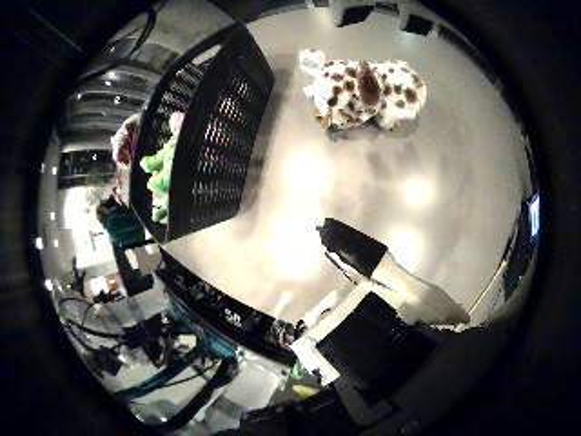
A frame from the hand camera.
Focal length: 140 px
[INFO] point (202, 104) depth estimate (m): 0.106
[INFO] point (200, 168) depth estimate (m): 0.142
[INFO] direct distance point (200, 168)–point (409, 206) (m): 0.281
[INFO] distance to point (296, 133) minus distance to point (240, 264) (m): -0.066
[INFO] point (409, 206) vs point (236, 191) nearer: point (409, 206)
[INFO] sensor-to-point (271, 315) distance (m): 0.254
